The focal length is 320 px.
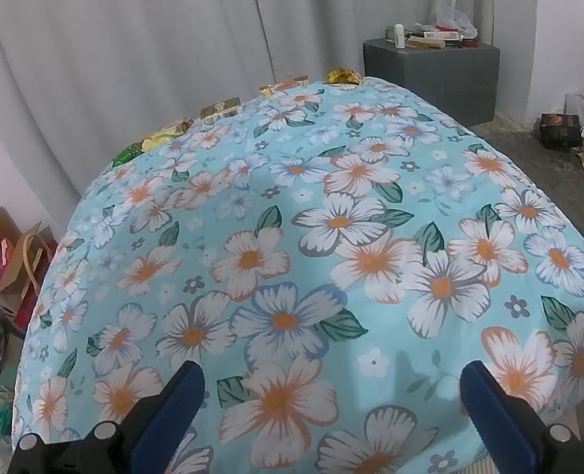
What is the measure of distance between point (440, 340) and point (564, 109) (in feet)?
6.043

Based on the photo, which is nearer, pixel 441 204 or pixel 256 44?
pixel 441 204

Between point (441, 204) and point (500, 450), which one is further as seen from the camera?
point (441, 204)

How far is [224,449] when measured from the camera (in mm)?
147

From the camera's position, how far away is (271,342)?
0.193 m

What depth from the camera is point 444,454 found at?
123 millimetres

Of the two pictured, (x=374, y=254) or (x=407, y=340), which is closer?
(x=407, y=340)

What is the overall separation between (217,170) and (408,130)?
0.784ft

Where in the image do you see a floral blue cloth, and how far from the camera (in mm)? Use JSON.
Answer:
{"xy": [308, 252], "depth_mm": 244}

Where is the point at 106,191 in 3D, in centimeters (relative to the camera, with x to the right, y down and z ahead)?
(-30.1, -8.2, 44.9)

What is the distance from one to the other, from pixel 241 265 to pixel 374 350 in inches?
5.01

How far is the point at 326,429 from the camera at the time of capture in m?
0.145

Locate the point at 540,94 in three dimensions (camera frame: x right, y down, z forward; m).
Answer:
(1.164, -0.763, 1.081)

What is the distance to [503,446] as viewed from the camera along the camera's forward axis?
2.24 inches

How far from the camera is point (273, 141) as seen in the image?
0.405 metres

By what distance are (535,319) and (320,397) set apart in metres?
0.148

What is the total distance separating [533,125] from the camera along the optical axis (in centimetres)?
118.8

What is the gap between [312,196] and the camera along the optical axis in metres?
0.297
